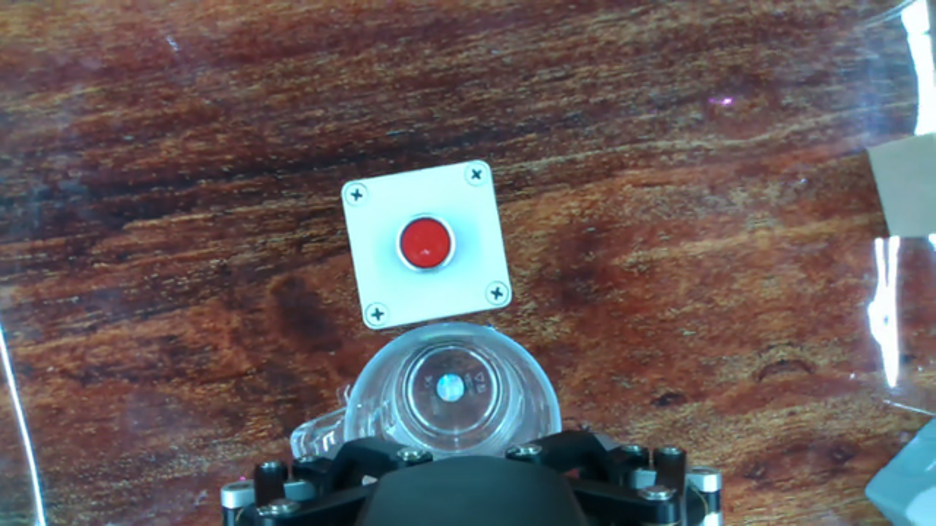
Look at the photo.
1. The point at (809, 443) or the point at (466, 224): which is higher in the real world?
the point at (466, 224)
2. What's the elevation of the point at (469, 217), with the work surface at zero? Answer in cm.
around 8.5 cm
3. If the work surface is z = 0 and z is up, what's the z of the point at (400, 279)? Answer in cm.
around 8.6 cm
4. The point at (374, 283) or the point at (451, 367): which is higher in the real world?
the point at (374, 283)
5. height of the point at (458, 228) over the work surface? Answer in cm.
around 8.5 cm
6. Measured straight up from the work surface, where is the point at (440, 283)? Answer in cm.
around 8.6 cm
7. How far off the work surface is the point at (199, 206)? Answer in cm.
around 0.0 cm
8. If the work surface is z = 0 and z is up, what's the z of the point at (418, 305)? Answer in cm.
around 8.5 cm
